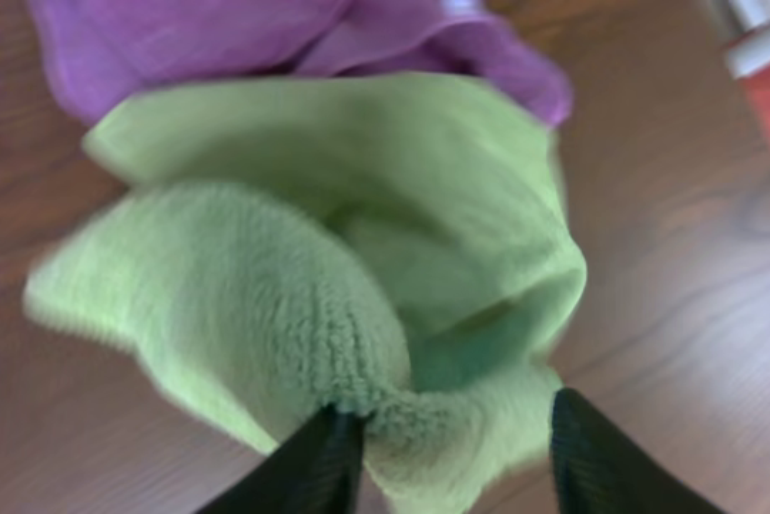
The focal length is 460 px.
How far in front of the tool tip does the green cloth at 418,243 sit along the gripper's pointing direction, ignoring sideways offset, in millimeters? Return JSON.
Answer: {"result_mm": 176}
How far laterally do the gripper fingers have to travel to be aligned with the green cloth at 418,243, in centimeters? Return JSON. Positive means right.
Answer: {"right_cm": -2.0}
